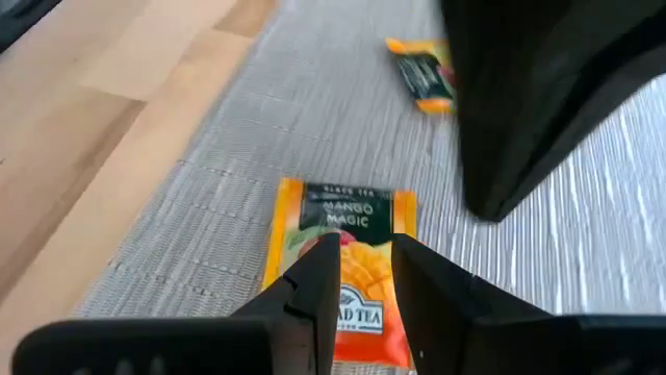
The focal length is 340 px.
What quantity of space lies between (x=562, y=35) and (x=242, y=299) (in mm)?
134

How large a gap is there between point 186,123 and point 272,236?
0.274ft

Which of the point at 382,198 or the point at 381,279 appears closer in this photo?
the point at 381,279

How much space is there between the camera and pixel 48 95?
0.598 ft

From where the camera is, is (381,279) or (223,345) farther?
(381,279)

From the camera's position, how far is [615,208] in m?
0.174

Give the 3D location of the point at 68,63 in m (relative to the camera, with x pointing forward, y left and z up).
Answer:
(0.195, 0.158, 0.073)

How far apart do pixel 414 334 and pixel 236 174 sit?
0.116 metres

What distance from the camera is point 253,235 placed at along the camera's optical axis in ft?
0.498

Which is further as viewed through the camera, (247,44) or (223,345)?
(247,44)

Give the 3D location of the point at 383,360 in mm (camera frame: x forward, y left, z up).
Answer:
(124, -16, -63)

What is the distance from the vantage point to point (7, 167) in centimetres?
15.9

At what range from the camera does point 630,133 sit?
0.202 meters

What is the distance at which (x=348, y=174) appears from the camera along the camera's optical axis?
17.2cm

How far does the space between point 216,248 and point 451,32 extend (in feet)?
0.402

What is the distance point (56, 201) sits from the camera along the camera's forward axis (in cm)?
15.3

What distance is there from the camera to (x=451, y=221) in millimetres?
163
